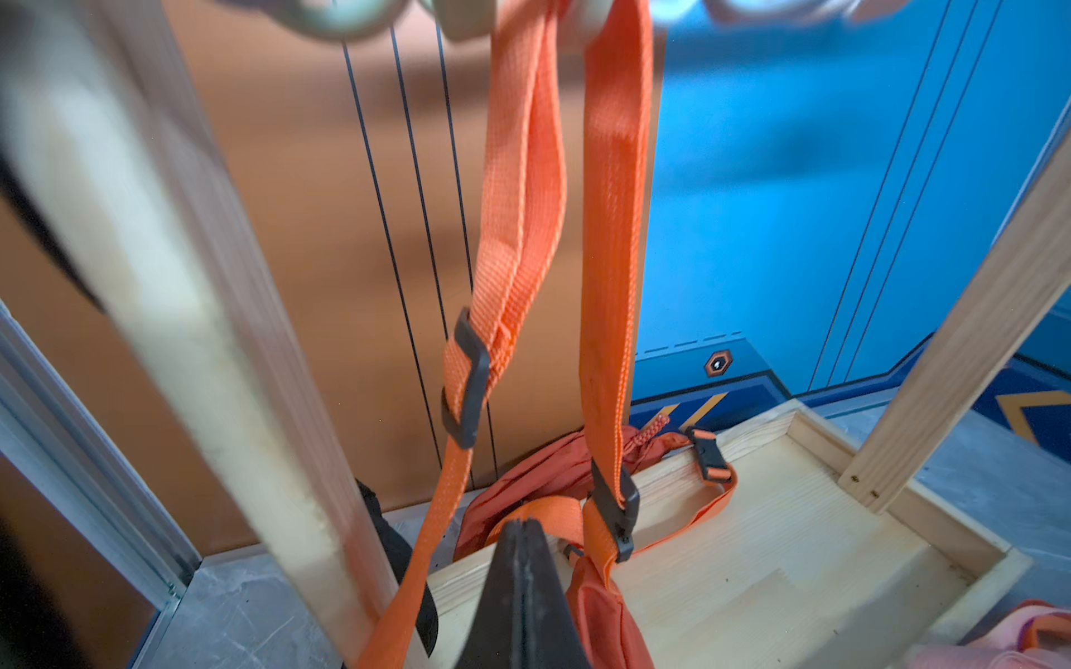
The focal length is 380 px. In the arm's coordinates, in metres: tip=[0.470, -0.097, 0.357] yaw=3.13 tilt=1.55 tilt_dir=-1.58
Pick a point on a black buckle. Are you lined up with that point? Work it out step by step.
Black buckle: at (463, 430)
Spot straight below the gripper: below the picture
Gap right in the picture ≈ -0.014 m
Gap up in the picture ≈ 0.013 m
Picture right, in the arm's axes = (cos(yaw), sin(yaw)) = (cos(3.13), sin(3.13)) = (-1.000, 0.012)
Picture up, in the arm's axes = (-sin(yaw), cos(yaw)) = (-0.012, -1.000)
Move = gap right * picture right + gap up * picture up = -0.014 * (-1.000, 0.012) + 0.013 * (-0.012, -1.000) = (0.014, -0.013) m
New position = tip + move = (0.470, -0.097) + (0.014, -0.013) = (0.484, -0.110) m
Distance to move = sqrt(0.014^2 + (-0.013)^2) = 0.019 m
Lined up (within 0.02 m)? 0.019 < 0.02, so yes
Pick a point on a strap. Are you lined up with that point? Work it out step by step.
Strap: at (522, 212)
Spot straight below the gripper: below the picture
Gap right in the picture ≈ 0.004 m
Gap up in the picture ≈ 0.028 m
Picture right, in the arm's axes = (cos(yaw), sin(yaw)) = (cos(3.13), sin(3.13)) = (-1.000, 0.012)
Picture up, in the arm's axes = (-sin(yaw), cos(yaw)) = (-0.012, -1.000)
Move = gap right * picture right + gap up * picture up = 0.004 * (-1.000, 0.012) + 0.028 * (-0.012, -1.000) = (-0.004, -0.028) m
New position = tip + move = (0.470, -0.097) + (-0.004, -0.028) = (0.466, -0.125) m
Distance to move = sqrt((-0.004)^2 + (-0.028)^2) = 0.028 m
Lined up (within 0.02 m)? 0.028 >= 0.02, so no
